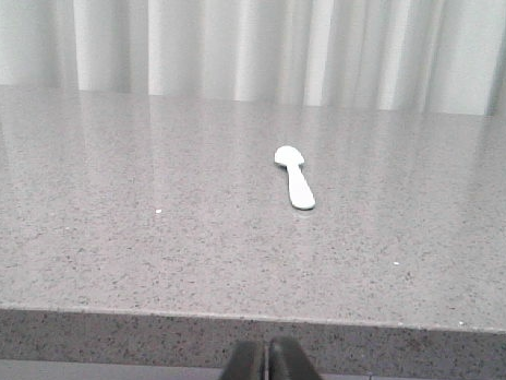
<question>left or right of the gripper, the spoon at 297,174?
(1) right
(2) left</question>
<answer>(1)</answer>
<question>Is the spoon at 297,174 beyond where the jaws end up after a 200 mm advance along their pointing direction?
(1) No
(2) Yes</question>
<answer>(2)</answer>
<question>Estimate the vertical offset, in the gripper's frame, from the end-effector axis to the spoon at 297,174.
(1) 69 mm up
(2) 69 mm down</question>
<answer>(2)</answer>
